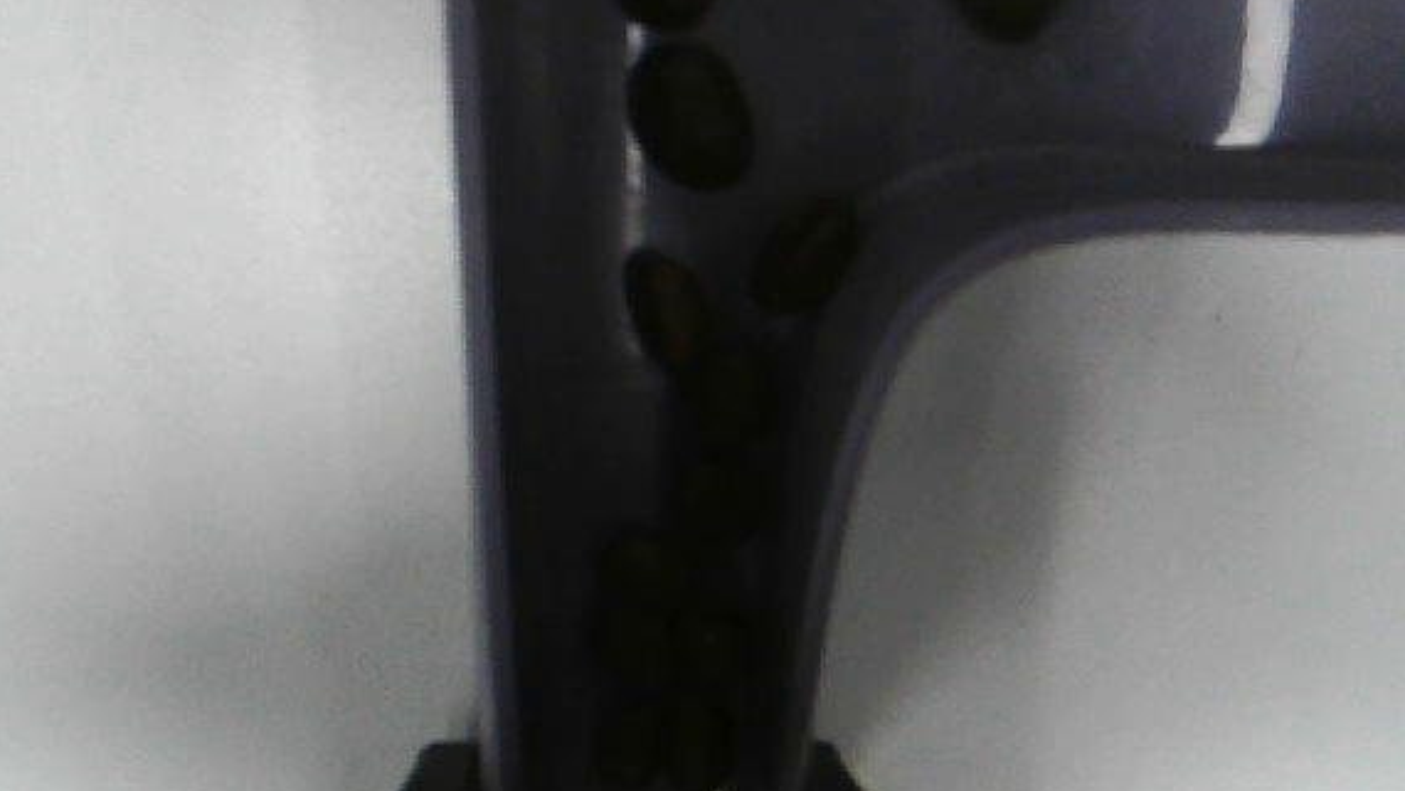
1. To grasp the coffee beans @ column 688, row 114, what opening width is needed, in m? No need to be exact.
I'd estimate 0.01 m.
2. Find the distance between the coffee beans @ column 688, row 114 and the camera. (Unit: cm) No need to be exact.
About 11 cm.
